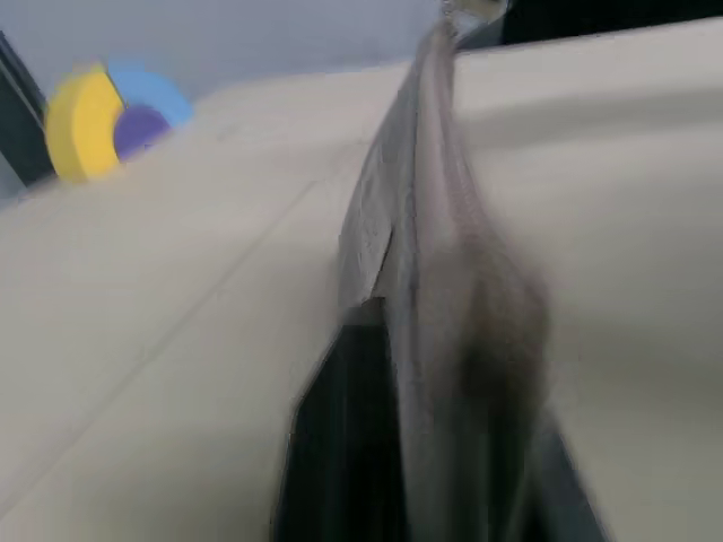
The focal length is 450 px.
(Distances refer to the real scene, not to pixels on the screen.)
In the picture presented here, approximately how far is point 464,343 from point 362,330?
17 millimetres

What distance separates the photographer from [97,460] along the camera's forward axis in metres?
0.179

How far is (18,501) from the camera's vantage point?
172mm

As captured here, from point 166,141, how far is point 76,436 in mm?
464

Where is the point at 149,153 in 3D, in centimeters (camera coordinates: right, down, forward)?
(-25.8, -14.6, 54.1)

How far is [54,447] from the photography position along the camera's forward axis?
0.623 feet

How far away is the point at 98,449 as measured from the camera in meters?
0.184

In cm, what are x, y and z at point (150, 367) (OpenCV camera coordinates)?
(-10.3, 4.7, 21.7)

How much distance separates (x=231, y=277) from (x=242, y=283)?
0.014 metres

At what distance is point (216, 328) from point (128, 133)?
436 mm

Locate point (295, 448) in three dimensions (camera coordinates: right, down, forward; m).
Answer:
(-0.009, 0.024, 0.061)

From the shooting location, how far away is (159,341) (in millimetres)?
232

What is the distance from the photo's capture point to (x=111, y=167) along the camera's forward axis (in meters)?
0.529

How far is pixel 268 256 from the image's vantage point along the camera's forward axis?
0.907 feet

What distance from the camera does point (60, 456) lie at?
0.185 meters

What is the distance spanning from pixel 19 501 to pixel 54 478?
0.013 metres

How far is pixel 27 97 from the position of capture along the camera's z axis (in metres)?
0.703

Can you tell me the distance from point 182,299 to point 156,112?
1.428 feet
